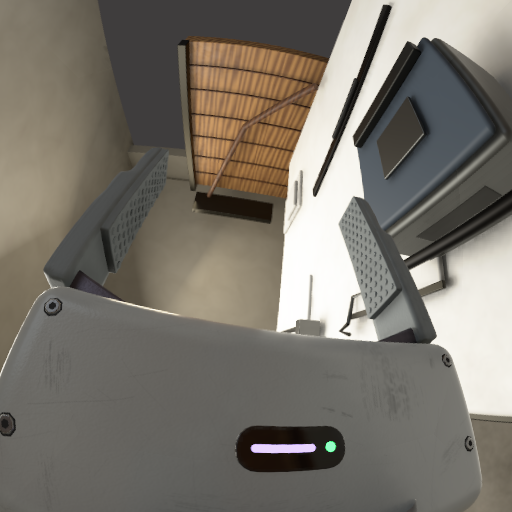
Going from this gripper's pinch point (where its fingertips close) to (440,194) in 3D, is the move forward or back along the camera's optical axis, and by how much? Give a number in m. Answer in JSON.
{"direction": "forward", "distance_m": 0.100}

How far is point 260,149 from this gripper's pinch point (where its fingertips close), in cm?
234.1

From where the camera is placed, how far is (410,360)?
0.05 m

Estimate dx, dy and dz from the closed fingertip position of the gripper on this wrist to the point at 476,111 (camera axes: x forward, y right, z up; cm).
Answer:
(1.9, 20.7, 9.9)

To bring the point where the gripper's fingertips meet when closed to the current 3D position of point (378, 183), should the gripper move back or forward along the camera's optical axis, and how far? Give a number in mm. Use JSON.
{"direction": "forward", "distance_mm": 221}

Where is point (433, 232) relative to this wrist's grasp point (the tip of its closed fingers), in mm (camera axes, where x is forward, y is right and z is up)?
(167, 244, -5)

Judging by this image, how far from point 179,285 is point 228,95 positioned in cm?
203.5

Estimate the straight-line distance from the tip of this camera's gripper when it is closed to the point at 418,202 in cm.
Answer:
23.6

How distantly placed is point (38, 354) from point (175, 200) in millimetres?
3449

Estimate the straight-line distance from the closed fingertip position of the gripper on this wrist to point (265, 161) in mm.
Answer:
2455

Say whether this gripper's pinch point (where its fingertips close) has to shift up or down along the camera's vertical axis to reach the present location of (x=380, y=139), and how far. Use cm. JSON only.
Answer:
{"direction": "up", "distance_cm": 14.1}

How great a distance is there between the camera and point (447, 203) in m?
0.25

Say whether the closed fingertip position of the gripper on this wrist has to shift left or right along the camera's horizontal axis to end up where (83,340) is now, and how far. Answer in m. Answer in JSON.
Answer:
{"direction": "left", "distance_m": 0.033}

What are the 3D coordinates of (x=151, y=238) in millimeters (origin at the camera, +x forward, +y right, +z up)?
(3025, -1269, 213)

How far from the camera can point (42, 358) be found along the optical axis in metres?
0.03

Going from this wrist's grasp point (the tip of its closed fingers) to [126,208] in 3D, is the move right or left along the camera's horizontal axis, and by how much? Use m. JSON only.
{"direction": "left", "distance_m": 0.050}

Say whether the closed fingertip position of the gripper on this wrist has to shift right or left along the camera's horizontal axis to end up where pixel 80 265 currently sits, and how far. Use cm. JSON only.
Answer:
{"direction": "left", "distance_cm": 5.4}

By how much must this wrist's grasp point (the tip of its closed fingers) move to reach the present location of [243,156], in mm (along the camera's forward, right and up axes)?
(2257, -122, 914)

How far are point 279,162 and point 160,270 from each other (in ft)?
5.82

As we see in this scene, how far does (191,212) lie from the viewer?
321.9 centimetres
